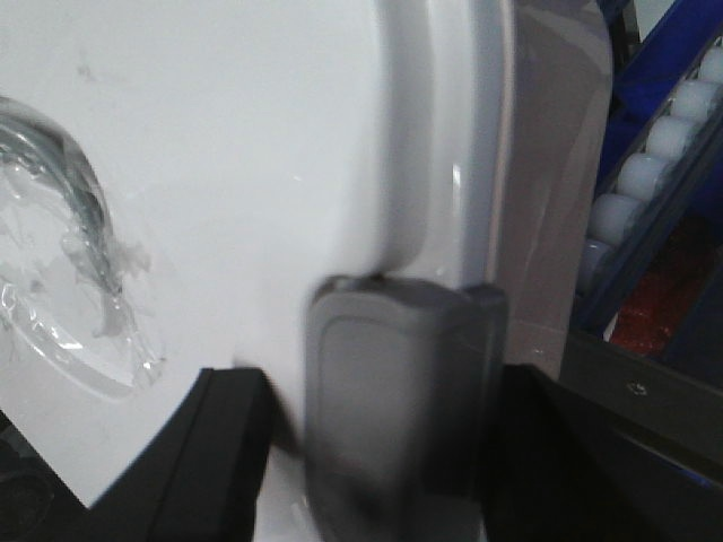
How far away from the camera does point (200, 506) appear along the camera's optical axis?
69 mm

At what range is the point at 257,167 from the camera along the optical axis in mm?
93

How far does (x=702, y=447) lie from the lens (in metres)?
0.257

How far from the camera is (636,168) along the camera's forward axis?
34.6 centimetres

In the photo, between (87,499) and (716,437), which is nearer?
(87,499)

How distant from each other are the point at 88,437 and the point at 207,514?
14.5 cm

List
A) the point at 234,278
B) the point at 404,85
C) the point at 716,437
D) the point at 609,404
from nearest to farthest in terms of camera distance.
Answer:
the point at 404,85, the point at 234,278, the point at 716,437, the point at 609,404

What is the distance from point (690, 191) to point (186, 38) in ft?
1.060

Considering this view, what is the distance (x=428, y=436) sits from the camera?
0.083 meters

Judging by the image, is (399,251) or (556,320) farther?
(556,320)

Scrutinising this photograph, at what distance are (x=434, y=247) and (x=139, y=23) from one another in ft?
0.216

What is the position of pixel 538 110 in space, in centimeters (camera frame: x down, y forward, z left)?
(-2.2, 8.7, -2.8)

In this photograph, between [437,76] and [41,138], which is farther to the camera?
[41,138]

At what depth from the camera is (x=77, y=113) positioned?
12.1 cm

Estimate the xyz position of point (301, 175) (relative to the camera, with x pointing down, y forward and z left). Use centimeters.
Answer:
(-1.2, 8.8, 0.9)

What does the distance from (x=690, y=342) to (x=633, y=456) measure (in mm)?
127

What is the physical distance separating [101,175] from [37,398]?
12.4 cm

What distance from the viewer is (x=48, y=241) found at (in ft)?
0.489

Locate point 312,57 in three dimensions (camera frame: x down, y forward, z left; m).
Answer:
(-0.028, 0.080, 0.007)

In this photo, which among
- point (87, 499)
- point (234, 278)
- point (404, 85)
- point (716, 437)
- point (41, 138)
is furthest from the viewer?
point (716, 437)

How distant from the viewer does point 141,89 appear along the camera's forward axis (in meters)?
0.105

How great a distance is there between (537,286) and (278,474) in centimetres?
6.2

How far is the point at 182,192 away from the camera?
0.356 feet
